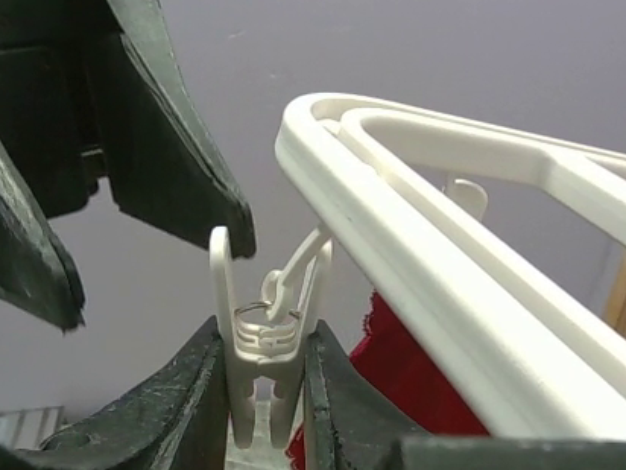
- point (196, 34) depth (from camera): 0.561 m
- nearer to lens (point (379, 200) / point (90, 41)): point (379, 200)
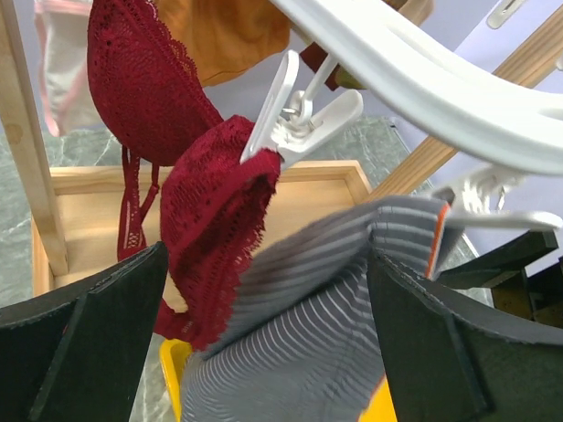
- point (388, 326) depth (from camera): 0.118 m
- nearer to lens (point (477, 412) / point (132, 347)): point (477, 412)
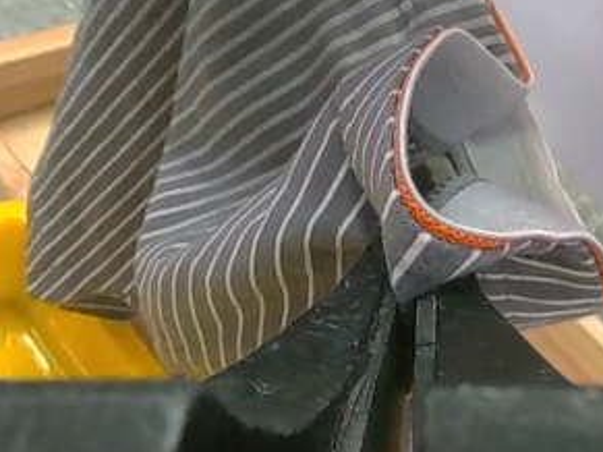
- point (411, 13) depth (from camera): 0.155 m
- nearer to lens (point (50, 15) / point (334, 9)): point (334, 9)
